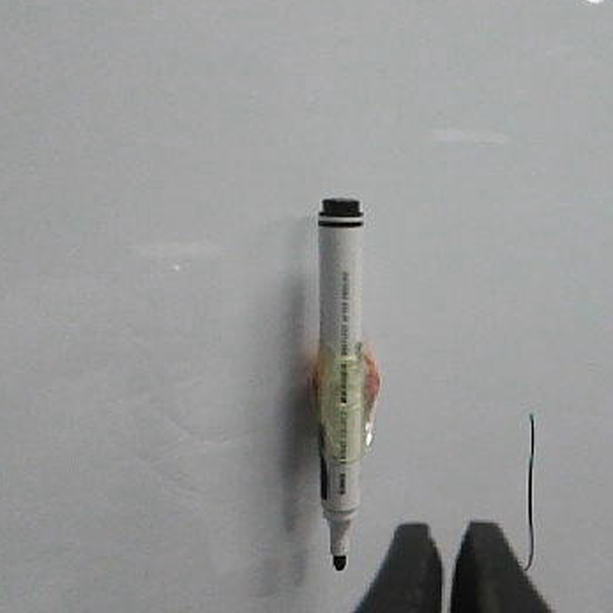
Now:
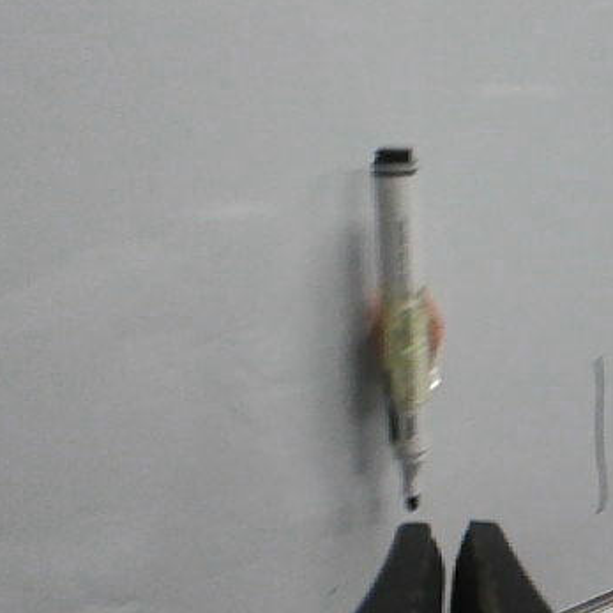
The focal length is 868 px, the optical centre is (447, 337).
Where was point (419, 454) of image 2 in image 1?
[349, 512]
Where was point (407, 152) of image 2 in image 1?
[355, 204]
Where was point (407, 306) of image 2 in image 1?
[345, 360]
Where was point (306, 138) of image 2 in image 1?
[250, 186]
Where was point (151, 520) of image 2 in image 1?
[64, 578]
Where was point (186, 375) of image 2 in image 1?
[111, 426]
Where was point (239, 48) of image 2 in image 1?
[185, 93]
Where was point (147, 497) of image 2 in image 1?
[62, 554]
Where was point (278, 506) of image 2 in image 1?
[201, 563]
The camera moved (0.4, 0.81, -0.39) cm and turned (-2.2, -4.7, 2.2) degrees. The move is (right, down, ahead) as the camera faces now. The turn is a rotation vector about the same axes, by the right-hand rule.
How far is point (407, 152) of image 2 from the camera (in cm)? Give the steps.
Same point in image 1: (355, 204)
Lens distortion: small
Corrected for the turn = (355, 204) rotated by (2.2, 4.7, -2.2) degrees = (420, 173)
Disparity in y = 173 - 152 = 21 px
Pixels from centre = 173 - 337 = -164 px
Depth = (focal length * move down - pixels from centre * move ahead) / disparity = (868 * 0.81 - (-164) * (-0.39)) / 21 = (703.08 - 63.96) / 21 = 639.12 / 21 = 30.4 cm
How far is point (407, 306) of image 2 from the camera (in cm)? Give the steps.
Same point in image 1: (345, 360)
Lens distortion: small
Corrected for the turn = (345, 360) rotated by (2.2, 4.7, -2.2) degrees = (417, 329)
Disparity in y = 329 - 306 = 23 px
Pixels from centre = 329 - 337 = -8 px
Depth = (focal length * move down - pixels from centre * move ahead) / disparity = (868 * 0.81 - (-8) * (-0.39)) / 23 = (703.08 - 3.12) / 23 = 699.96 / 23 = 30.4 cm
